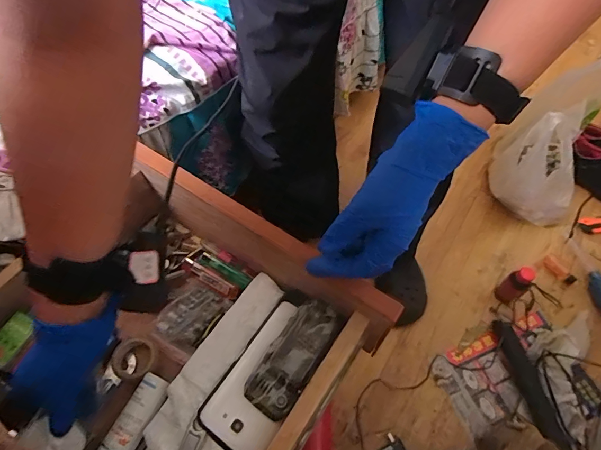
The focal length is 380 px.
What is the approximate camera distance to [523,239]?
93.5 centimetres

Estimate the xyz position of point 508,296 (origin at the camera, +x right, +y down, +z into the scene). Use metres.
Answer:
(0.459, 0.157, 0.851)

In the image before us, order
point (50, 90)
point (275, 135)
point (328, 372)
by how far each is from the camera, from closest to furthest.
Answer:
point (50, 90)
point (328, 372)
point (275, 135)

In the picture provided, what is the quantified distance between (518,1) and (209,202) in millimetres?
332

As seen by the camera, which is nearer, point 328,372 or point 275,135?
point 328,372

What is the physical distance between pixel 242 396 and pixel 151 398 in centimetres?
10.3

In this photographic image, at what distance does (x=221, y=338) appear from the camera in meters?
0.437

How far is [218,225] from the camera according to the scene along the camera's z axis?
18.20 inches

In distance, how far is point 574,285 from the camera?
2.816ft

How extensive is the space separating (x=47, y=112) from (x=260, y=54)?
29.8 centimetres

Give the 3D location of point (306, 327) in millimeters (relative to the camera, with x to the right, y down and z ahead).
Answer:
(6, 107, 407)

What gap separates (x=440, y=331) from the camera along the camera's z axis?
835mm

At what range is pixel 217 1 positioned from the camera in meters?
0.655

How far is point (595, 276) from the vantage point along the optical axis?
33.83 inches

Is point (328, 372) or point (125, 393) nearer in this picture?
point (328, 372)

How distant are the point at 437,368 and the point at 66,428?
0.667m

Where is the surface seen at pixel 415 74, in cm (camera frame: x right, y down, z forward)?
(8.8, -11.6, 28.6)

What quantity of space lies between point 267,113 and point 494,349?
0.661 m

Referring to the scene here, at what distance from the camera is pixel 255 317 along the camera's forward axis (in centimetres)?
44.8

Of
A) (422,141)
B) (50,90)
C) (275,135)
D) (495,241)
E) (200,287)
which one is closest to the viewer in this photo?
(50,90)

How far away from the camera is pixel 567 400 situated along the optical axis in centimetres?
71.5

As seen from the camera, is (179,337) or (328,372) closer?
(328,372)

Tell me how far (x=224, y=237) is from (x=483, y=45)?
1.131ft
